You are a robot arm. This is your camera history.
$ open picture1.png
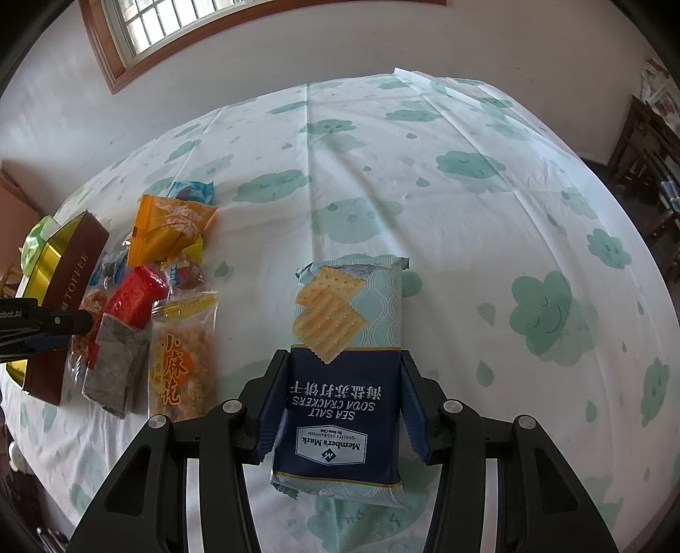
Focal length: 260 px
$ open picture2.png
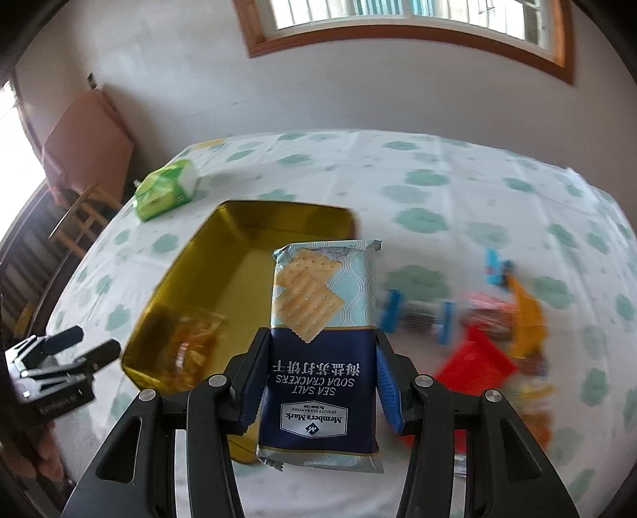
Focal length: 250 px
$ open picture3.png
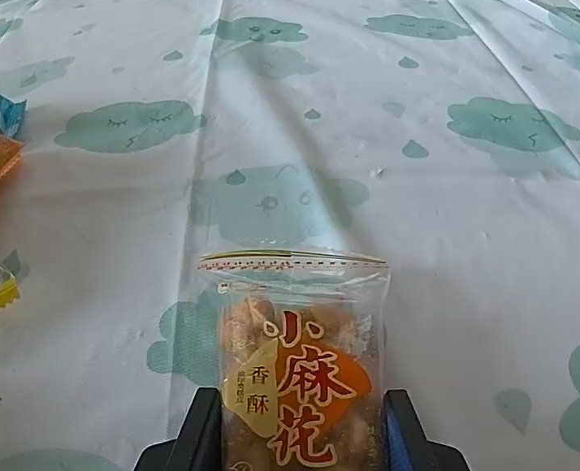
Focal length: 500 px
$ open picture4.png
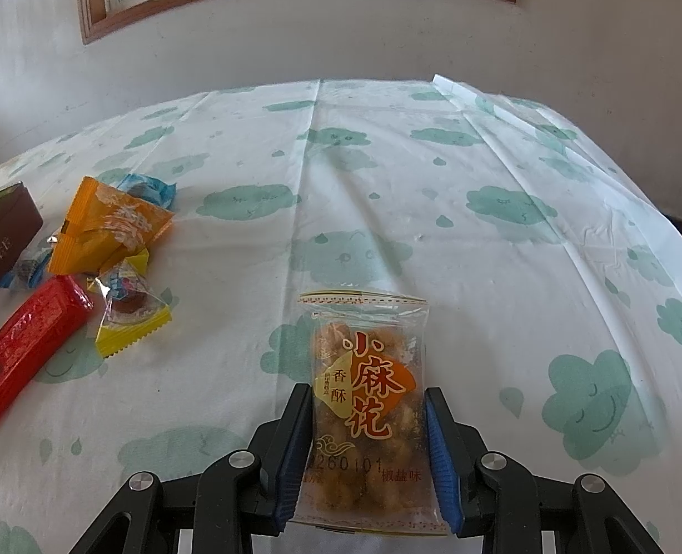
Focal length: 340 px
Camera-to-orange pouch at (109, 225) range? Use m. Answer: 0.154 m
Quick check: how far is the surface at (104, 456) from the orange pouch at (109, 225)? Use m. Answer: 0.116 m
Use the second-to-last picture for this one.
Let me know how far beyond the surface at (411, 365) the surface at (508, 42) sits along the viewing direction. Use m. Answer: 0.164 m
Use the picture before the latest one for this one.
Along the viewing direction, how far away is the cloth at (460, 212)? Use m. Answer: 0.181 m
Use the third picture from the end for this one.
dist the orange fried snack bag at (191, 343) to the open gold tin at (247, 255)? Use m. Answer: 0.125 m
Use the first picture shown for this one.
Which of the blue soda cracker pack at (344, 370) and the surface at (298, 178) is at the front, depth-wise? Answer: the blue soda cracker pack at (344, 370)
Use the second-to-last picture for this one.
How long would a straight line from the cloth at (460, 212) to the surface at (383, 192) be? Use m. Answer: 0.030 m
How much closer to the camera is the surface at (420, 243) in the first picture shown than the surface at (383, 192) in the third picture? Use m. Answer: 0.026 m
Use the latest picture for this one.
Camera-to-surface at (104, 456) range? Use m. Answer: 0.106 m
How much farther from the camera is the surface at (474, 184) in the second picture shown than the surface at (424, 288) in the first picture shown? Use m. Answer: 0.158 m
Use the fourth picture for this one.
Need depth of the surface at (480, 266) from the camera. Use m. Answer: 0.177 m
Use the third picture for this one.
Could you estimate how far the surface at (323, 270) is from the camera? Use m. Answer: 0.143 m
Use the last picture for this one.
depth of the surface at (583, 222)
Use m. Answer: 0.212 m
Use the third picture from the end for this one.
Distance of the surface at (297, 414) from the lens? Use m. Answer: 0.091 m
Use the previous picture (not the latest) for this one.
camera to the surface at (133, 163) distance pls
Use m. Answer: 0.202 m
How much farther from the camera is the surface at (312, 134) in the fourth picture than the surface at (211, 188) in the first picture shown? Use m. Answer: 0.078 m
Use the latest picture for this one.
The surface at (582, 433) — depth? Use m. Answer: 0.107 m
